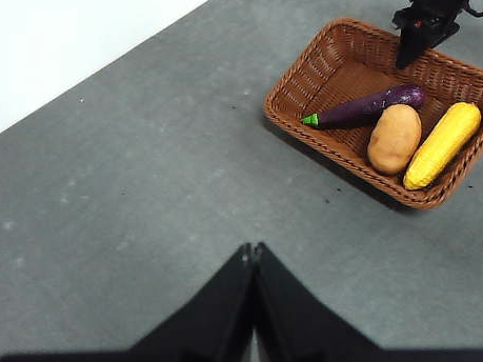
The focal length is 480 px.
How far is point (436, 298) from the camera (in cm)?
52.7
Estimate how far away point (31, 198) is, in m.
0.713
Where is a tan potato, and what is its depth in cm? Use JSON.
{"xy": [396, 135], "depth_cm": 58.9}
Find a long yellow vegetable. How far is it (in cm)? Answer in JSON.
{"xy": [457, 126], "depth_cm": 58.9}
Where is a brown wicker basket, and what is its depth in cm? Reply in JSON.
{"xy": [346, 63], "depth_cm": 76.4}
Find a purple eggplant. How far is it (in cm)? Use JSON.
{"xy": [348, 113], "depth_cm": 65.7}
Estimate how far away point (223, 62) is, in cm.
85.8
